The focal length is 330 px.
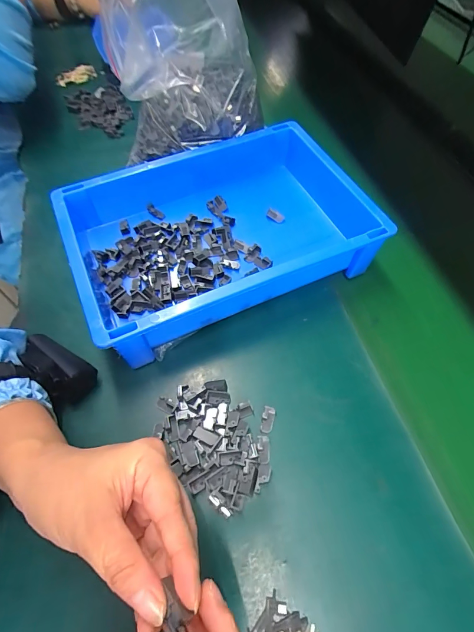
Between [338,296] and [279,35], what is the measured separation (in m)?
1.072

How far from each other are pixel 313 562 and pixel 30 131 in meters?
0.668

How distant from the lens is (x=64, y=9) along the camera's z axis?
0.816 meters

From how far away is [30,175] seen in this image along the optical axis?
1.603 feet

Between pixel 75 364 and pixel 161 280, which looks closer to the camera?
pixel 75 364

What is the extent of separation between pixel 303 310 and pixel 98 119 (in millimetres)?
475

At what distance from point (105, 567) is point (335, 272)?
13.11 inches

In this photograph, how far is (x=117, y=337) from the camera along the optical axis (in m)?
0.274

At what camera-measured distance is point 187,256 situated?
375mm

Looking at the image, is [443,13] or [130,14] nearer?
[130,14]

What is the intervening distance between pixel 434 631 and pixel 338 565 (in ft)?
0.220

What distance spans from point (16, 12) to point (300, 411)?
24.12 inches

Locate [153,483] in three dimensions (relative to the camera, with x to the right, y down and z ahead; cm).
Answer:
(-4.6, 9.2, 18.3)

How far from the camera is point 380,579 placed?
0.791ft

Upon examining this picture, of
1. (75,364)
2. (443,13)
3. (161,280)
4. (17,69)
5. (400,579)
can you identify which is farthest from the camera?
(443,13)

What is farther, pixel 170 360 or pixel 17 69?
pixel 17 69

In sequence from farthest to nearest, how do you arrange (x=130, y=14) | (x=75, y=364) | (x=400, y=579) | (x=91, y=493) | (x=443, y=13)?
(x=443, y=13) > (x=130, y=14) > (x=75, y=364) > (x=400, y=579) > (x=91, y=493)

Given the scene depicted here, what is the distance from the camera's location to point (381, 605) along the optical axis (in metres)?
0.234

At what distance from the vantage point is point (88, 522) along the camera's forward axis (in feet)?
0.544

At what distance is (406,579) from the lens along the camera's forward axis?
0.781ft

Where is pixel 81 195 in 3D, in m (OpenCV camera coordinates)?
(-0.177, -0.137, 0.378)

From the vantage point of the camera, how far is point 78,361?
1.024ft

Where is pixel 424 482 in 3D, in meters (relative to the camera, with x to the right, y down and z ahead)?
(0.153, 0.136, 0.272)
